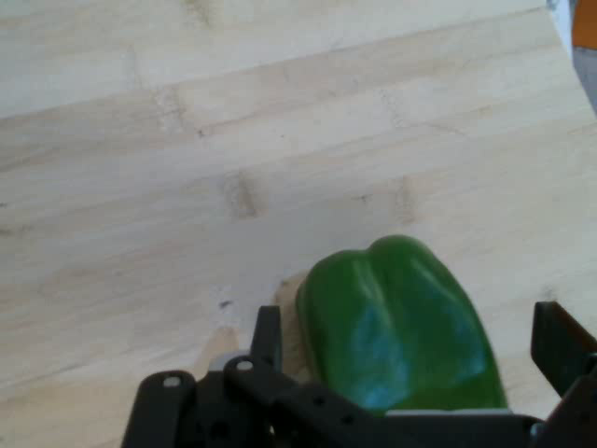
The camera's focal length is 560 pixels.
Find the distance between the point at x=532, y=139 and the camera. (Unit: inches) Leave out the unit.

11.2

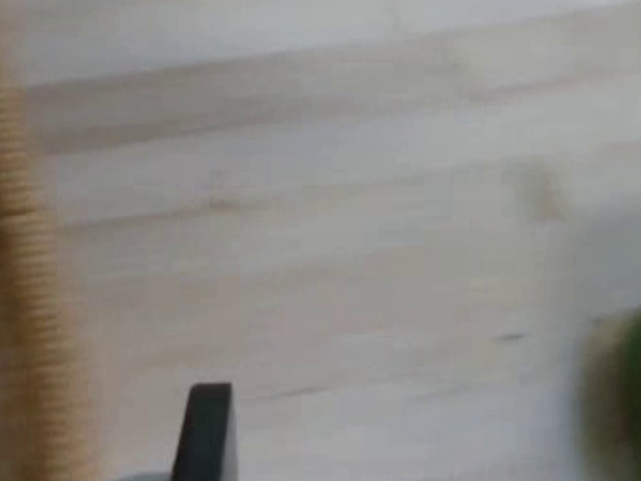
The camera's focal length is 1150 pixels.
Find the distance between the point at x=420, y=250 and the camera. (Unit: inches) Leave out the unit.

14.1

